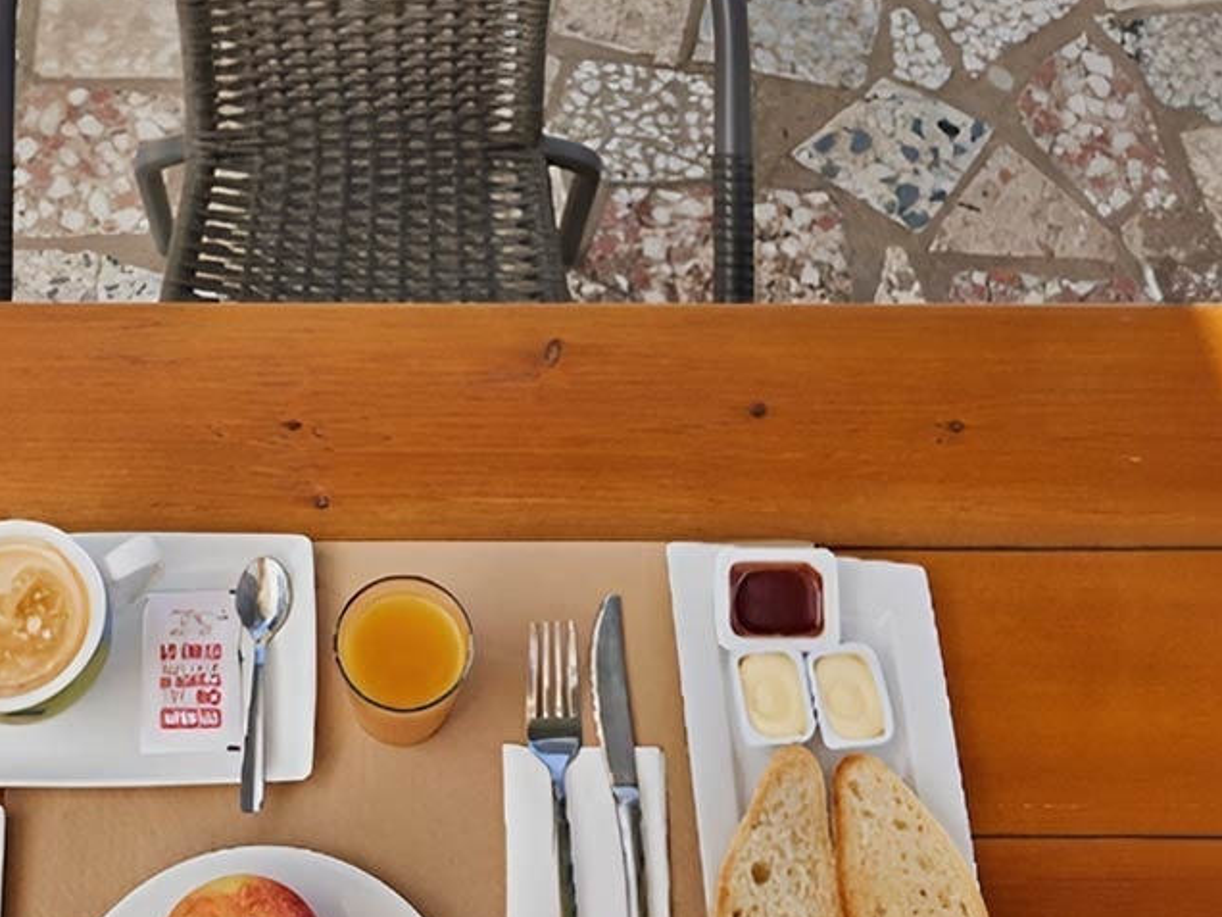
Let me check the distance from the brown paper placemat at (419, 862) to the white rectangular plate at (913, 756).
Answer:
Looks like 23.9 cm.
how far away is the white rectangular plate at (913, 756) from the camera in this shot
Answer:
Around 101.0 cm.
